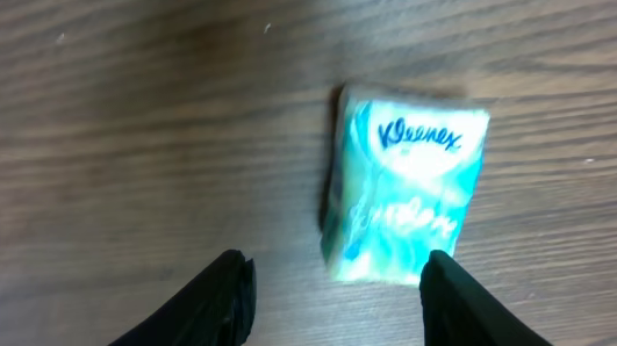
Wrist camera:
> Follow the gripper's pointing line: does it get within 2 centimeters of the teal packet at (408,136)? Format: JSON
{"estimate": false}
